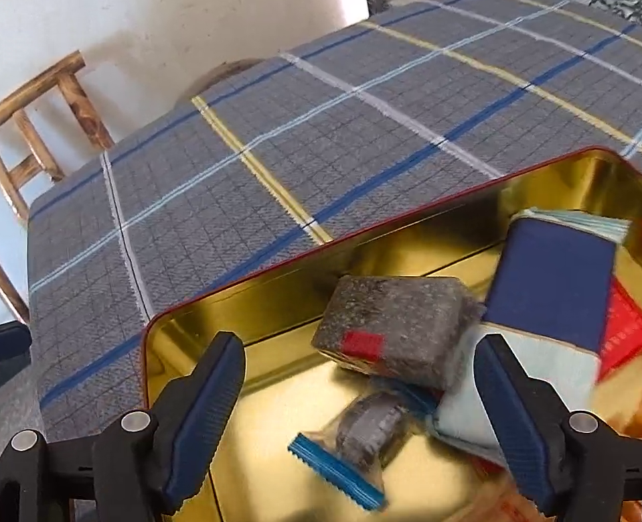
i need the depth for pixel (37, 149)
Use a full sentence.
Pixel (37, 149) lies at roughly 60.6 centimetres from the camera.
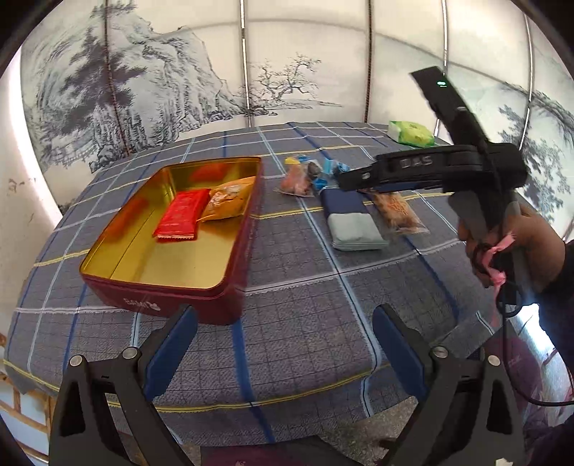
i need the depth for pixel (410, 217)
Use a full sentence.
Pixel (410, 217) lies at roughly 24.7 centimetres from the camera.
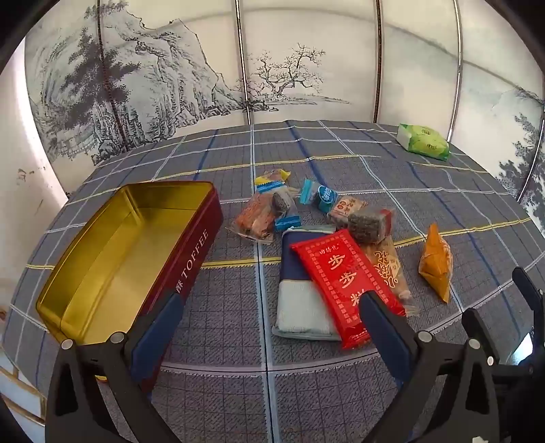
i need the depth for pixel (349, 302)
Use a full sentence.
Pixel (349, 302) lies at roughly 14.4 centimetres from the camera.
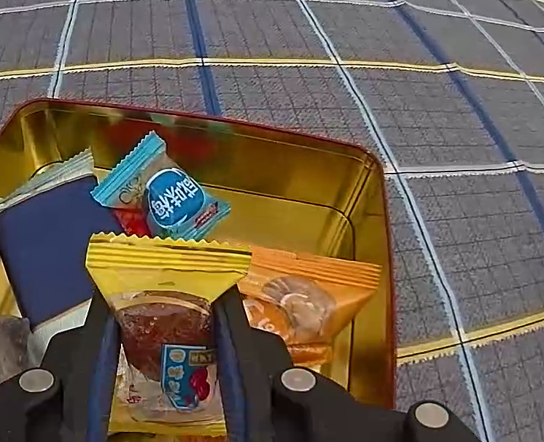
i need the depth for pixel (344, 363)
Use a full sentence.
Pixel (344, 363) lies at roughly 18.5 centimetres from the camera.
